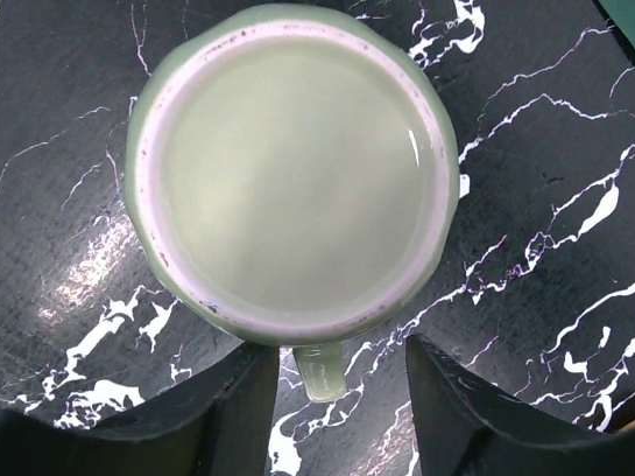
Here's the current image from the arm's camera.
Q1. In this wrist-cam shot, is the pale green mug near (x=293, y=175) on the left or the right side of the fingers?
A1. left

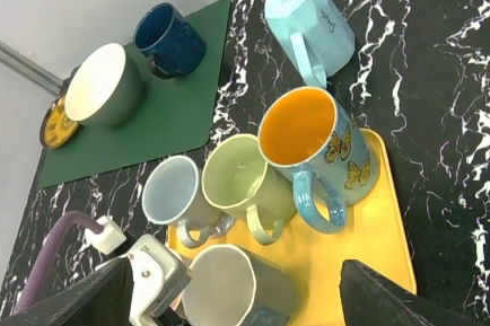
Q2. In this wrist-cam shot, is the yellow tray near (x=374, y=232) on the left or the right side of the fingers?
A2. right

